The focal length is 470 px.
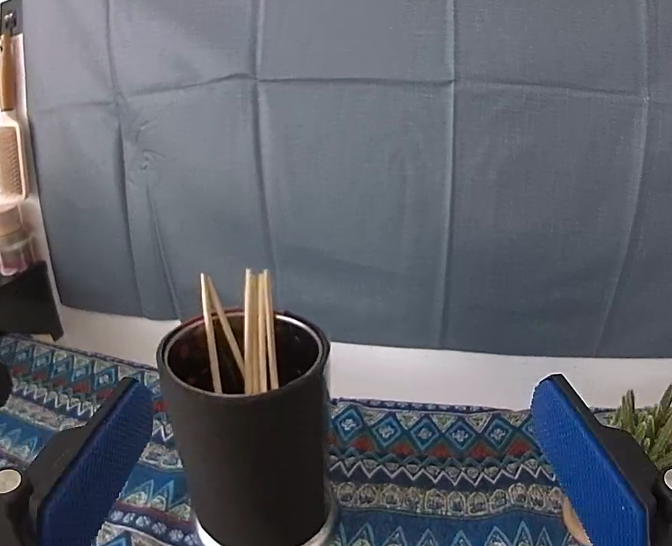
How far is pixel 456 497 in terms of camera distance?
1.154 feet

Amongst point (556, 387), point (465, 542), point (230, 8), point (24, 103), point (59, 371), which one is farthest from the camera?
point (24, 103)

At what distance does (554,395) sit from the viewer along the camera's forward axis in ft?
0.33

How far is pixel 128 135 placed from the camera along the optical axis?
523mm

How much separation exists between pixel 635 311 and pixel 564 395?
0.47m

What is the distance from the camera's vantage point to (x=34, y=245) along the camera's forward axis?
62.3 cm

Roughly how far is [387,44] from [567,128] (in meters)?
0.20

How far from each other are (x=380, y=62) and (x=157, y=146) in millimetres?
277

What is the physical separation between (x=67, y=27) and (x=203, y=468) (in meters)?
0.56

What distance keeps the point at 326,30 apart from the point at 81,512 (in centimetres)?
46.2

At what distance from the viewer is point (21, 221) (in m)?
0.60

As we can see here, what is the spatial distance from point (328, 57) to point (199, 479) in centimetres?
39.5

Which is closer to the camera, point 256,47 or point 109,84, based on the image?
point 256,47

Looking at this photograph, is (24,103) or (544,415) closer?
(544,415)

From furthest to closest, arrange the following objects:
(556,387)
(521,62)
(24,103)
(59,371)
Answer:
(24,103)
(59,371)
(521,62)
(556,387)

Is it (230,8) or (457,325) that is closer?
(230,8)

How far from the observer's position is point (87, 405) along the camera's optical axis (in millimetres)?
443

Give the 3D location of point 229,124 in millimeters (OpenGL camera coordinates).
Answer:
(-117, 162, -489)

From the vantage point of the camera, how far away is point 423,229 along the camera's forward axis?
488mm

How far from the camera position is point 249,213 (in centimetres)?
52.5

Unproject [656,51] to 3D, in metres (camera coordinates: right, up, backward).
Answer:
(0.328, 0.221, -0.360)

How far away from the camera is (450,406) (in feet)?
1.50

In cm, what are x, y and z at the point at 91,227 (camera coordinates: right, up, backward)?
(-33.9, 5.9, -59.0)
